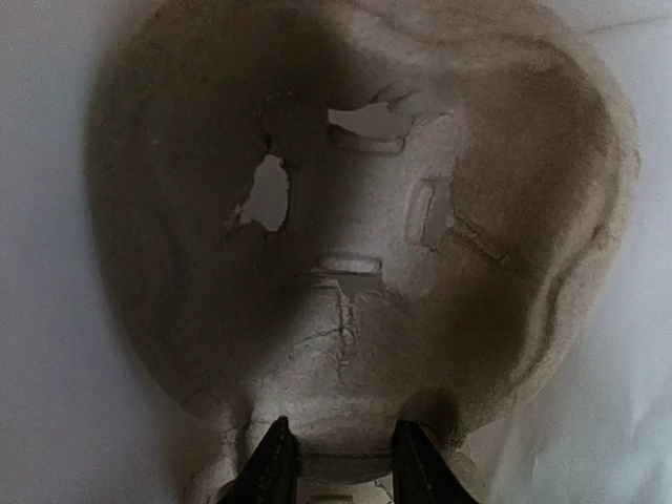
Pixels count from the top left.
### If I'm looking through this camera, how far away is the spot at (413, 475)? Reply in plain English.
7.1 centimetres, roughly.

